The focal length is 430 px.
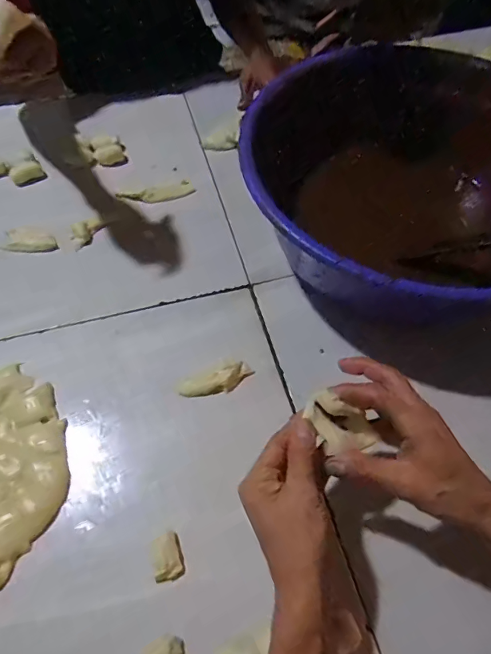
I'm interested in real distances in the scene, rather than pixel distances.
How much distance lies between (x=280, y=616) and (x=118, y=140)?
0.687 m

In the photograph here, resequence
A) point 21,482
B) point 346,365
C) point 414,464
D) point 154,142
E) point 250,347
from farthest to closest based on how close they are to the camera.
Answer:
point 154,142
point 250,347
point 21,482
point 346,365
point 414,464

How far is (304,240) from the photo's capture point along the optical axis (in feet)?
1.415

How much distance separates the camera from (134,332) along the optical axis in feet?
1.835

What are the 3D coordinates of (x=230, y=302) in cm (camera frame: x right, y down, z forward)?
(-2.0, -3.4, 59.1)

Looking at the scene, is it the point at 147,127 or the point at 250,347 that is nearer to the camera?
the point at 250,347

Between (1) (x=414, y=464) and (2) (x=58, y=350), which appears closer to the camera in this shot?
(1) (x=414, y=464)

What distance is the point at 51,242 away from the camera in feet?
2.006

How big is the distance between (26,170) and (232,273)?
36.3cm

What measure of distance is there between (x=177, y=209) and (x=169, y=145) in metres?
0.150

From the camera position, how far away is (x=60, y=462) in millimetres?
464

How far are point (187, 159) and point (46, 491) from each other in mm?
529

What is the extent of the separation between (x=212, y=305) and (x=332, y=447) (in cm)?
28.2

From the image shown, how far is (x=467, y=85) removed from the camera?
1.990 ft

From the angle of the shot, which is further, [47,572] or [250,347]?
[250,347]

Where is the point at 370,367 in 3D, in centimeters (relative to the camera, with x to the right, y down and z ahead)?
(10.9, 3.5, 38.0)

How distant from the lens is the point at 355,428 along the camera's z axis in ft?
1.274

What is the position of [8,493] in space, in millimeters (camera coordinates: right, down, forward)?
(-238, 167, 437)

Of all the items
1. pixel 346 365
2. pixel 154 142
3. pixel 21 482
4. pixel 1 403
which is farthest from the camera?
pixel 154 142

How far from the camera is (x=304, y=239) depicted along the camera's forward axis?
1.418ft

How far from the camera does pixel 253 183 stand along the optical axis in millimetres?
477

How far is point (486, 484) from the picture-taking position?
0.331m

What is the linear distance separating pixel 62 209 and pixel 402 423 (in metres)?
0.653
